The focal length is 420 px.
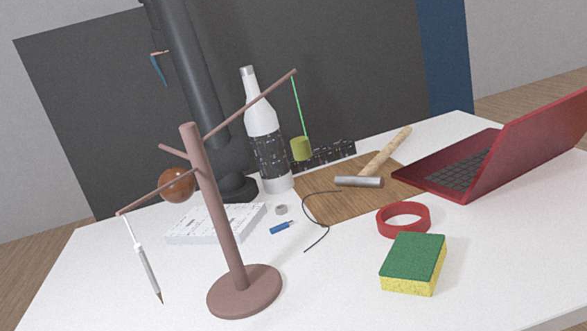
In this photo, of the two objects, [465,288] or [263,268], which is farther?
[263,268]

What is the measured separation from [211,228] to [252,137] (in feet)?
0.75

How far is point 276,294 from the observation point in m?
0.65

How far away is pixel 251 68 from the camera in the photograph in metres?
0.94

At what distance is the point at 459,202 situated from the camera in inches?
30.21

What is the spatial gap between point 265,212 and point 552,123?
22.42 inches

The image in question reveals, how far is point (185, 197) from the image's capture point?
2.355ft

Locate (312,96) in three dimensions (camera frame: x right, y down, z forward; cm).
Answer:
(6.2, -22.1, 135.1)

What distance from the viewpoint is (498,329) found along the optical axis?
504 millimetres

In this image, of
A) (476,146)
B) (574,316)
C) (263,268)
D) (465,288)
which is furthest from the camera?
(476,146)

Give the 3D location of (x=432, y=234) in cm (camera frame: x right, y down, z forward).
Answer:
(21.5, 10.7, 65.9)

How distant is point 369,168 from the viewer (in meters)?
0.96

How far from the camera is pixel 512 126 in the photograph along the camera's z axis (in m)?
0.62

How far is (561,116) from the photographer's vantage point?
27.53 inches

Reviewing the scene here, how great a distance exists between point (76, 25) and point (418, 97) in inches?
41.82

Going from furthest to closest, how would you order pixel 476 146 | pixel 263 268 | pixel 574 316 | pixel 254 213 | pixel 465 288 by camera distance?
pixel 476 146 → pixel 254 213 → pixel 263 268 → pixel 465 288 → pixel 574 316

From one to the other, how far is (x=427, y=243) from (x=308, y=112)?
0.79 meters

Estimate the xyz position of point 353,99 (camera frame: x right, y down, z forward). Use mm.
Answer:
(194, -215, 1383)

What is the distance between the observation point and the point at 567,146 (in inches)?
33.22

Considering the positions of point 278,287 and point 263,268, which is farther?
point 263,268

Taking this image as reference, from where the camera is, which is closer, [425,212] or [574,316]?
[574,316]

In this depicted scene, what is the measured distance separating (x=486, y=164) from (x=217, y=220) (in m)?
0.43

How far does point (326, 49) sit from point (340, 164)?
422 mm
